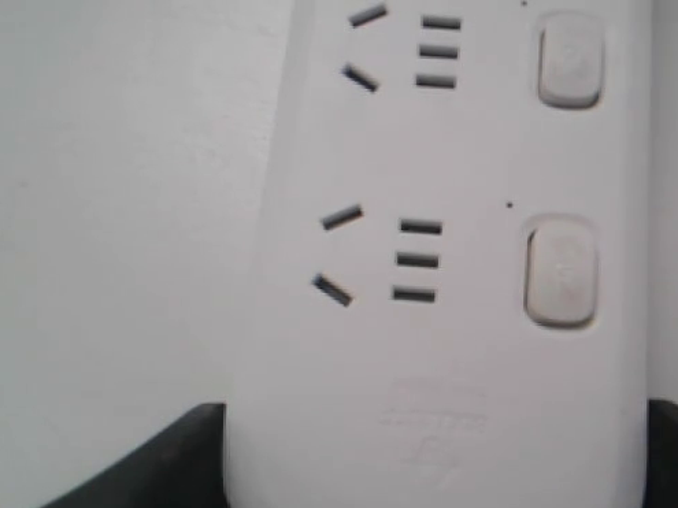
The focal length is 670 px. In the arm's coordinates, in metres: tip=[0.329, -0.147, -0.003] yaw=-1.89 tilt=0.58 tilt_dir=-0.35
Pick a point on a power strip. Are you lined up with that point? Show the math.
Power strip: pixel (438, 403)
Spot straight below the gripper: (438, 477)
Error right in the image ~ 0.000 m
Error up in the image ~ 0.013 m
Image right, in the arm's axes = (cos(yaw), sin(yaw)) = (cos(-1.89), sin(-1.89)) = (-0.314, -0.949)
Image up, in the arm's axes = (-sin(yaw), cos(yaw)) = (0.949, -0.314)
Move = error right * image right + error up * image up = 0.000 * (-0.314, -0.949) + 0.013 * (0.949, -0.314) = (0.012, -0.004) m
New position = tip + move = (0.329, -0.147) + (0.012, -0.004) = (0.341, -0.151) m
Length of the move = sqrt(0.012**2 + (-0.004)**2) = 0.013 m
Lined up (within 0.02 m)? 0.013 < 0.02, so yes
